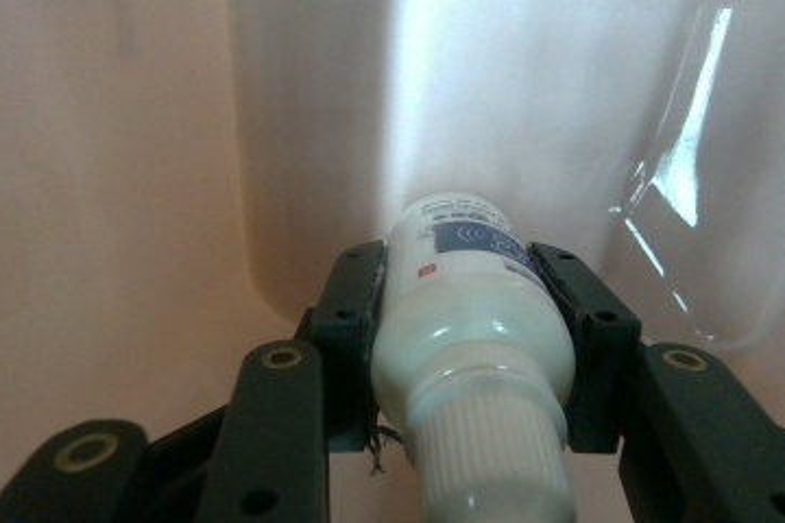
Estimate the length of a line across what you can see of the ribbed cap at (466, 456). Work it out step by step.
True size: about 1.9 cm
Edges: (414, 463), (561, 446)
Size in the image = sqrt((561 - 414)^2 + (463 - 446)^2) = 148 px
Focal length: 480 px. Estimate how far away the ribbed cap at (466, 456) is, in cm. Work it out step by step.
Depth = focal length * true size / size in the image = 480 * 1.9 / 148 = 6.2 cm
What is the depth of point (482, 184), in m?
0.12
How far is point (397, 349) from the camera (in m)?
0.07
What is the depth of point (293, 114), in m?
0.11
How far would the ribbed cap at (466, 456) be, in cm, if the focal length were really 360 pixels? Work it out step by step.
Depth = focal length * true size / size in the image = 360 * 1.9 / 148 = 4.6 cm
